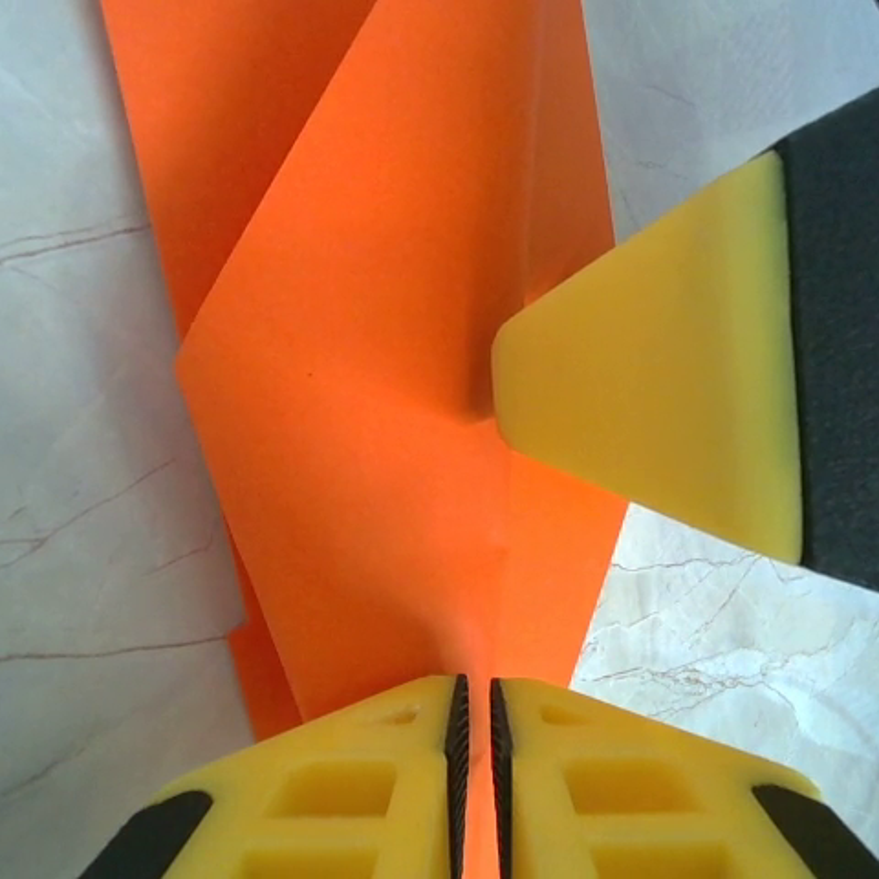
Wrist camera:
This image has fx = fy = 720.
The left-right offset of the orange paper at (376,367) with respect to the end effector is 1.3 centimetres to the left.
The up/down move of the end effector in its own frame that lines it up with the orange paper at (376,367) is 4.1 centimetres up.
